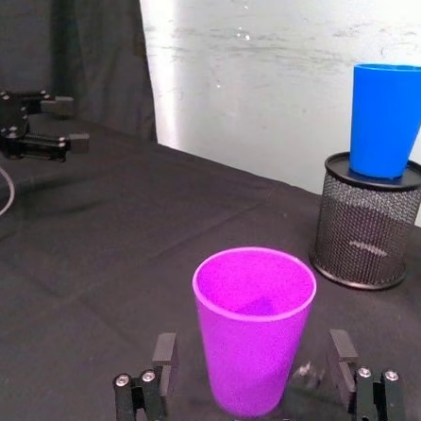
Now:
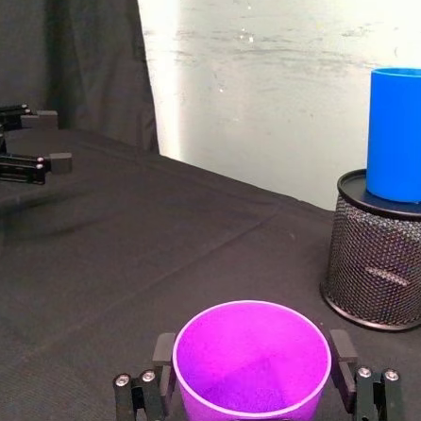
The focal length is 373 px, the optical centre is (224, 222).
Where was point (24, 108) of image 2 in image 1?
[43, 94]
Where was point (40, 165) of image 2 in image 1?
[62, 144]
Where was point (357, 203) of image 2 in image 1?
[341, 177]
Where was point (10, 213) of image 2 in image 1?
[27, 193]
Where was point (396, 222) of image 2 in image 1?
[374, 193]
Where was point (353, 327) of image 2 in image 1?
[337, 287]
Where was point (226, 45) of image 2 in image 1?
[223, 43]
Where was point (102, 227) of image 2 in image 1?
[112, 206]
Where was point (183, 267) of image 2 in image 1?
[188, 239]
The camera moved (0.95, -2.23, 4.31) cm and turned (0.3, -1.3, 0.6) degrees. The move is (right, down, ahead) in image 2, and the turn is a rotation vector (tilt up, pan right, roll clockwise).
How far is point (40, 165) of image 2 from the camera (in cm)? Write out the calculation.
In image 1: (62, 144)
Lens distortion: small
Without the rotation = (62, 144) rotated by (-0.3, 1.3, -0.6) degrees = (71, 148)
Parallax in x = 71 - 40 = 31 px
Pixels from centre = 71 - 224 = -153 px
Depth = (focal length · move right - pixels from centre · move ahead) / parallax = (373 · 0.95 - (-153) · 4.31) / 31 = (354.35 - (-659.43)) / 31 = 1013.78 / 31 = 32.7 cm
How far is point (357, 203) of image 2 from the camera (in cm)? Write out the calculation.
In image 1: (341, 177)
Lens distortion: small
Without the rotation = (341, 177) rotated by (-0.3, 1.3, -0.6) degrees = (350, 177)
Parallax in y = 177 - 203 = -26 px
Pixels from centre = 177 - 222 = -45 px
Depth = (focal length · move down - pixels from centre · move ahead) / parallax = (373 · (-2.23) - (-45) · 4.31) / (-26) = (-831.79 - (-193.95)) / (-26) = -637.84 / (-26) = 24.5 cm
